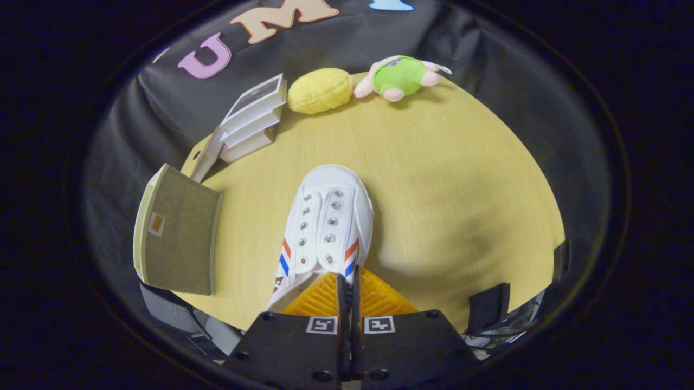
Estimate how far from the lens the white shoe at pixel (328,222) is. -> 6 in
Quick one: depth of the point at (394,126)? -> 12 in
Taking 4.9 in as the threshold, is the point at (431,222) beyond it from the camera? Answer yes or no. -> yes
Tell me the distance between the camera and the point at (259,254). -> 10 in
